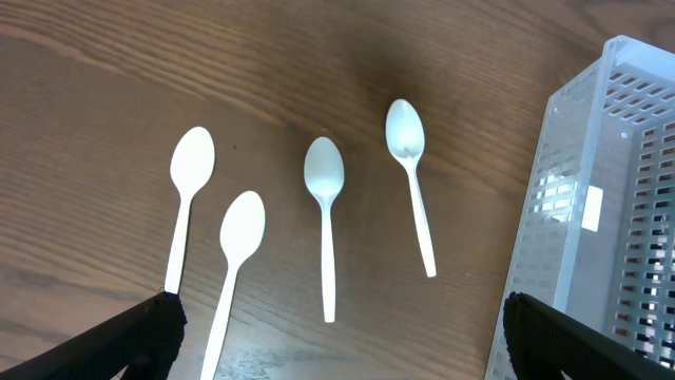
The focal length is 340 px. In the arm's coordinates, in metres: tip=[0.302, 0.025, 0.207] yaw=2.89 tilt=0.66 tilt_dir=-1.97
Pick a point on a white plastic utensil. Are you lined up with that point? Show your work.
White plastic utensil: at (404, 122)
Spot straight below the gripper: (310, 274)
Gap right in the picture: about 0.086 m
Gap up in the picture: about 0.142 m
Picture right, in the arm's axes = (cos(yaw), sin(yaw)) = (cos(2.89), sin(2.89)) = (-0.969, 0.249)
Picture up, in the arm's axes = (-sin(yaw), cos(yaw)) = (-0.249, -0.969)
Move = gap right * picture right + gap up * picture up = 0.086 * (-0.969, 0.249) + 0.142 * (-0.249, -0.969) = (-0.119, -0.116) m
New position = tip + move = (0.302, 0.025) + (-0.119, -0.116) = (0.183, -0.091) m
Length of the move = sqrt((-0.119)^2 + (-0.116)^2) = 0.166 m
Lined up (within 0.02 m)? 0.166 >= 0.02, so no
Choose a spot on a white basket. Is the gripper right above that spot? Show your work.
White basket: at (594, 258)
Spot straight below the gripper: (310, 274)
Gap right in the picture: about 0.278 m
Gap up in the picture: about 0.016 m
Picture right, in the arm's axes = (cos(yaw), sin(yaw)) = (cos(2.89), sin(2.89)) = (-0.969, 0.249)
Picture up, in the arm's axes = (-sin(yaw), cos(yaw)) = (-0.249, -0.969)
Move = gap right * picture right + gap up * picture up = 0.278 * (-0.969, 0.249) + 0.016 * (-0.249, -0.969) = (-0.273, 0.054) m
New position = tip + move = (0.302, 0.025) + (-0.273, 0.054) = (0.029, 0.079) m
Length of the move = sqrt((-0.273)^2 + 0.054^2) = 0.278 m
Lined up (within 0.02 m)? 0.278 >= 0.02, so no
